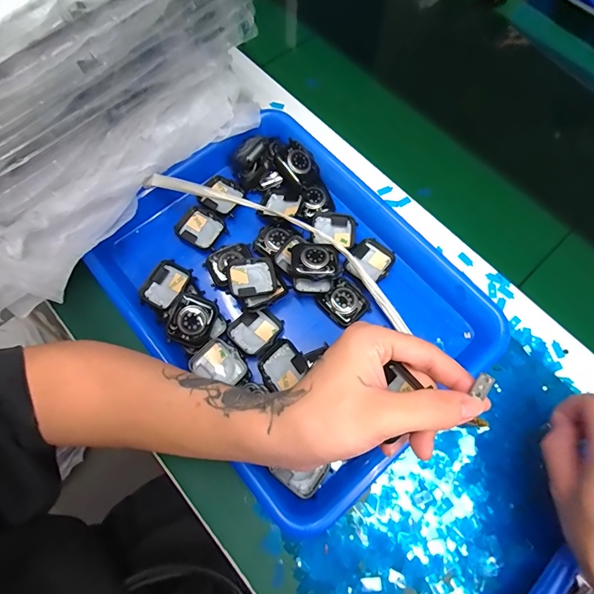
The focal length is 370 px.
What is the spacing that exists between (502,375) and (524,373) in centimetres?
2.0

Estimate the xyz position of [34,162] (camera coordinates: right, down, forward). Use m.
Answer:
(-0.180, -0.092, 0.253)

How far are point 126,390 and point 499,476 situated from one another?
0.295 meters

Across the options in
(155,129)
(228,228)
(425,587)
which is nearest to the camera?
(425,587)

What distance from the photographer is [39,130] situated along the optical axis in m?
0.239

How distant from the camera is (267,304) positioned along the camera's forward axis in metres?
0.328

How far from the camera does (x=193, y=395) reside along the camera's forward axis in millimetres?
239

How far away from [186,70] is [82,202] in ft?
0.444

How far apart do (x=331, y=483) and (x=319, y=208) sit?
24.8 cm

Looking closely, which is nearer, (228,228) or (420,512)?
(420,512)

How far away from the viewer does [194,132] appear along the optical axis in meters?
0.345

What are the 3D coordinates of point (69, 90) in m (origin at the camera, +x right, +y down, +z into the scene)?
(-0.144, -0.131, 0.235)

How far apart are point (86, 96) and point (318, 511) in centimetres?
33.4

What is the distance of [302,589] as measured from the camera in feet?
0.909

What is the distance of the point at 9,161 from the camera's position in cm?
23.9

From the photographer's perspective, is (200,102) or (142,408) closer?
(142,408)

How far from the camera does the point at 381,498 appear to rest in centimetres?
29.6

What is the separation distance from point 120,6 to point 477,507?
1.403ft

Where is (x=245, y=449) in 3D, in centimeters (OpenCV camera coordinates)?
(-3.1, 9.2, 22.2)

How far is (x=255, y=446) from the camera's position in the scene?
0.216 metres

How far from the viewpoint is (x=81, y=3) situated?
20.7cm

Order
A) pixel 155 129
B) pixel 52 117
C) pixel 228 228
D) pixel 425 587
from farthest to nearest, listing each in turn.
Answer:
pixel 228 228
pixel 155 129
pixel 425 587
pixel 52 117

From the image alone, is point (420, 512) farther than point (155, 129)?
No
